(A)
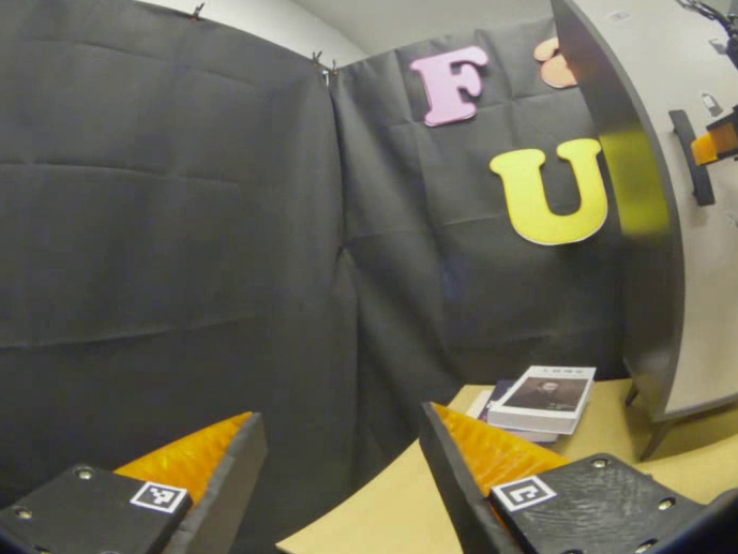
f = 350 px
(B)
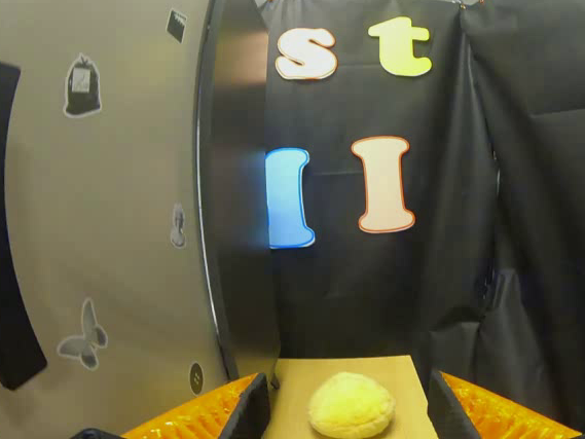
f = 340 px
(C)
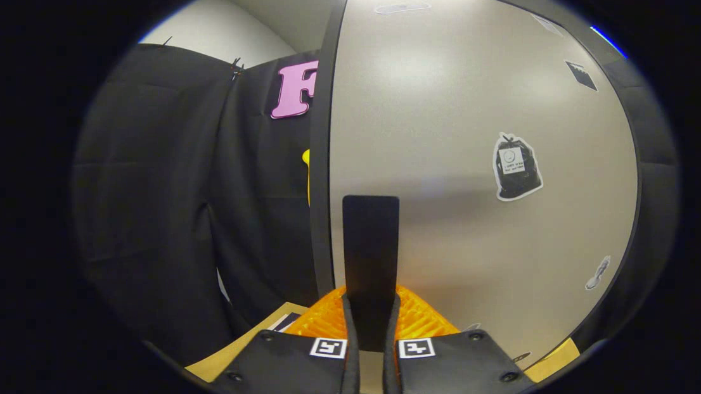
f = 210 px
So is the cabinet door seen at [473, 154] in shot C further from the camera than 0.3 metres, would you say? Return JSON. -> {"estimate": false}
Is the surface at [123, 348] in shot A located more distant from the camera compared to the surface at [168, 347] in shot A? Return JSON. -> {"estimate": false}
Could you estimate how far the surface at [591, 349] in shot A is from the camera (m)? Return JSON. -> {"estimate_m": 0.815}
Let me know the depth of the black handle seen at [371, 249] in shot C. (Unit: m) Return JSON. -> {"estimate_m": 0.110}
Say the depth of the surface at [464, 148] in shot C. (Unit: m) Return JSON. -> {"estimate_m": 0.121}
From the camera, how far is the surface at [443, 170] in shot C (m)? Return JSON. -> {"estimate_m": 0.127}
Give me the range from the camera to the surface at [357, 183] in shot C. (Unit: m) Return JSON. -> {"estimate_m": 0.147}
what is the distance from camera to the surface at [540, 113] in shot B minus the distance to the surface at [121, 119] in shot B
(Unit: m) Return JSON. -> {"estimate_m": 0.293}
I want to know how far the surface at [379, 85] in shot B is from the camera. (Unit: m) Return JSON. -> {"estimate_m": 0.824}
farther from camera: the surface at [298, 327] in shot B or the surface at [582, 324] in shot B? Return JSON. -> {"estimate": "surface at [298, 327] in shot B"}
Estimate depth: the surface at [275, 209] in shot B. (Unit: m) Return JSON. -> {"estimate_m": 0.801}
